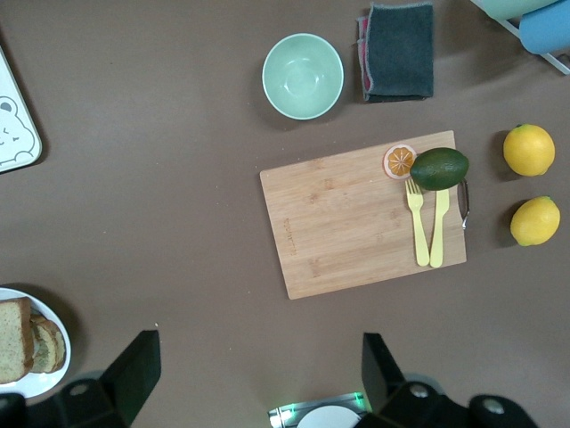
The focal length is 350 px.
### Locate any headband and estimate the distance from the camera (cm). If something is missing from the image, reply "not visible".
not visible

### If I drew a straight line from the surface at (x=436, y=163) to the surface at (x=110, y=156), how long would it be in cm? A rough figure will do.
53cm

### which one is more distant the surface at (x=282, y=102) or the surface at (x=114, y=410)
The surface at (x=282, y=102)

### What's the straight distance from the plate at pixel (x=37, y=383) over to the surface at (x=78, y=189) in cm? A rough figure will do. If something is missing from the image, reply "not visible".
39cm

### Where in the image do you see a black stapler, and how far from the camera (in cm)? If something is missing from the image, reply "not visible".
not visible

